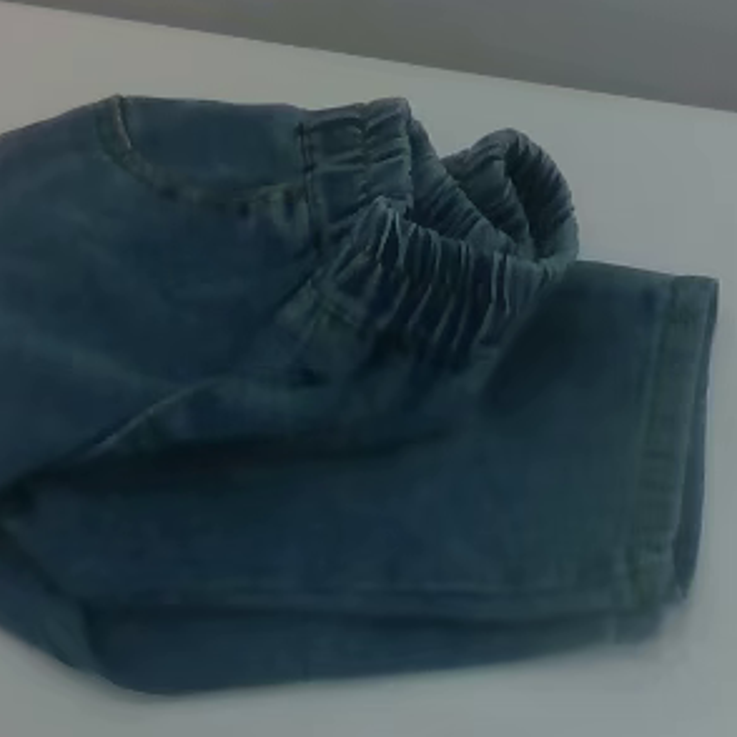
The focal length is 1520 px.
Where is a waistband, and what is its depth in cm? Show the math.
Position in the image: (442, 249)
Edge pixels: (322, 233), (575, 233)
Span in pixels = 575 - 322 = 253 px
Actual span ≈ 9.9 cm
Distance from the camera = focal length * actual span / span in pixels = 1520 * 9.9 / 253 = 59.5 cm
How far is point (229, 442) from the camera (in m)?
0.550
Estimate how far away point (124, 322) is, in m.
0.579
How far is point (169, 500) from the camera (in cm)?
54.2
